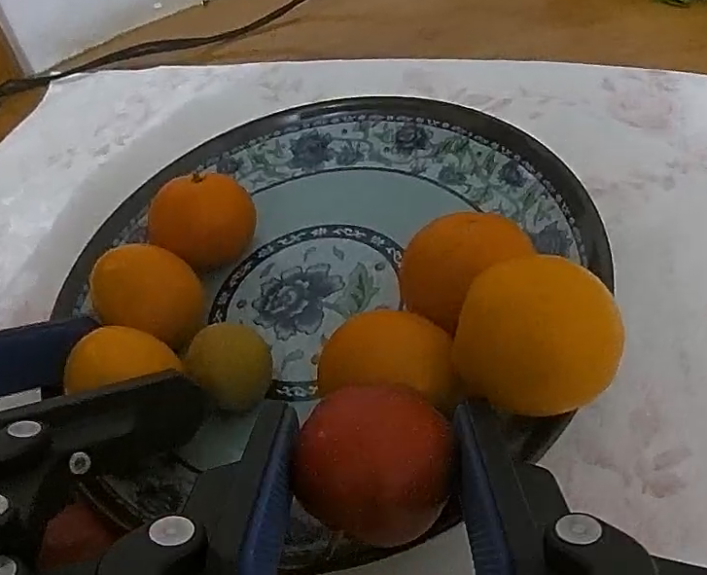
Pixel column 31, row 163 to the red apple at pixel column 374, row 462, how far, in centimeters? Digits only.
29.9
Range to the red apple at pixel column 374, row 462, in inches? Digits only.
4.0
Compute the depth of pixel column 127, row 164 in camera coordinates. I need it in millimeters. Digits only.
278
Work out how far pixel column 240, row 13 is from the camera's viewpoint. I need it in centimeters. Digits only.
39.5
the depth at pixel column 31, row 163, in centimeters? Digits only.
30.9
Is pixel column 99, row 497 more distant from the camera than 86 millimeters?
yes
